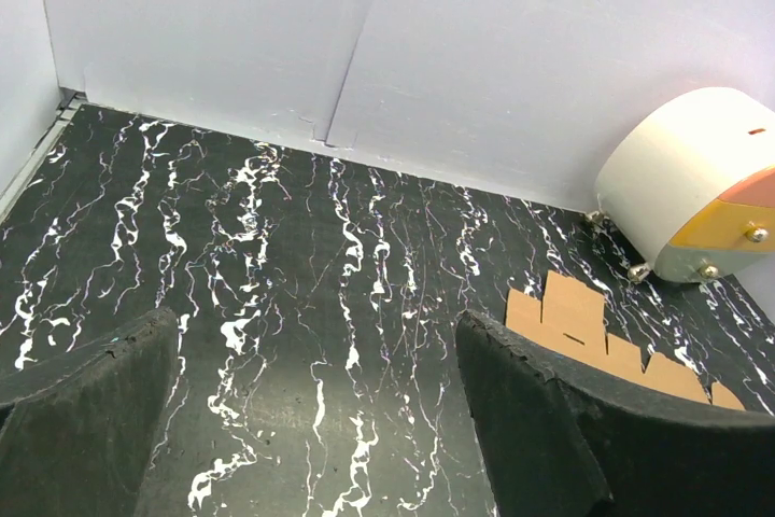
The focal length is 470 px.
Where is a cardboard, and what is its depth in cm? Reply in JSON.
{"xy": [561, 322], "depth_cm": 61.0}
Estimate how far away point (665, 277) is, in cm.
69.7
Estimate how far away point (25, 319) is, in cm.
42.5
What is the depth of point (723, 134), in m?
0.596
